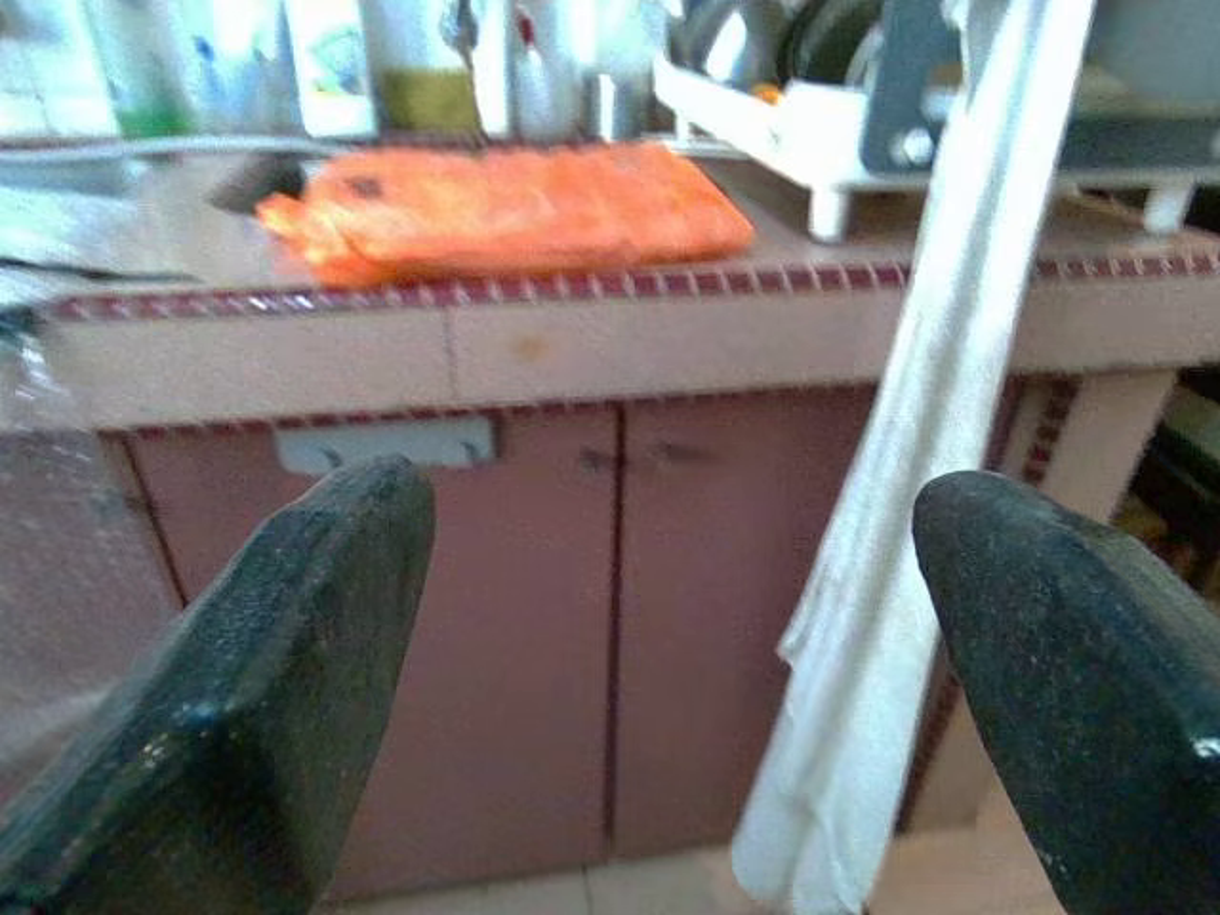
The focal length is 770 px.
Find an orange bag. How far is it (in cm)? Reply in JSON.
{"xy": [504, 208], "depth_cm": 43.7}
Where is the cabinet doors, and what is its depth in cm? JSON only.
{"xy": [572, 630], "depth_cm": 66.5}
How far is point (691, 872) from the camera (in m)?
0.87
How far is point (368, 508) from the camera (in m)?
0.08
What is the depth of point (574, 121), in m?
0.86
